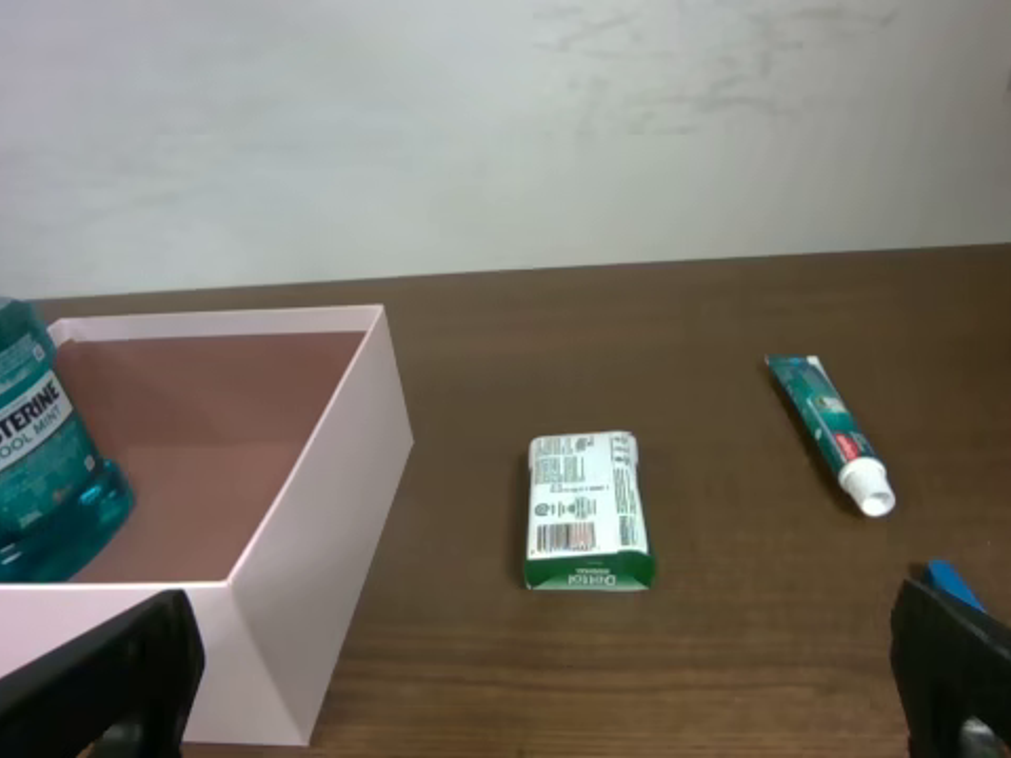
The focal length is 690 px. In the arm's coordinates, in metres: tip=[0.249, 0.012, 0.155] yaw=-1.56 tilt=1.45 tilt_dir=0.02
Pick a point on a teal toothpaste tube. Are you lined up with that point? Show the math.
Teal toothpaste tube: at (797, 369)
Going straight down, the gripper lands: below the picture
Error right in the picture: about 0.152 m
Error up in the picture: about 0.299 m
Picture right, in the arm's axes = (cos(yaw), sin(yaw)) = (cos(-1.56), sin(-1.56)) = (0.011, -1.000)
Picture up, in the arm's axes = (-sin(yaw), cos(yaw)) = (1.000, 0.011)
Move = error right * picture right + error up * picture up = 0.152 * (0.011, -1.000) + 0.299 * (1.000, 0.011) = (0.301, -0.149) m
New position = tip + move = (0.249, 0.012) + (0.301, -0.149) = (0.550, -0.137) m
Distance to move = sqrt(0.301^2 + (-0.149)^2) = 0.336 m
Lined up (within 0.02 m)? 0.336 >= 0.02, so no
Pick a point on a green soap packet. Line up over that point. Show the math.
Green soap packet: at (586, 554)
Going straight down, the gripper lands: below the picture
Error right in the picture: about 0.014 m
Error up in the picture: about 0.146 m
Picture right, in the arm's axes = (cos(yaw), sin(yaw)) = (cos(-1.56), sin(-1.56)) = (0.011, -1.000)
Picture up, in the arm's axes = (-sin(yaw), cos(yaw)) = (1.000, 0.011)
Move = error right * picture right + error up * picture up = 0.014 * (0.011, -1.000) + 0.146 * (1.000, 0.011) = (0.146, -0.012) m
New position = tip + move = (0.249, 0.012) + (0.146, -0.012) = (0.395, 0.000) m
Distance to move = sqrt(0.146^2 + (-0.012)^2) = 0.146 m
Already lined up (within 0.02 m)? 0.146 >= 0.02, so no
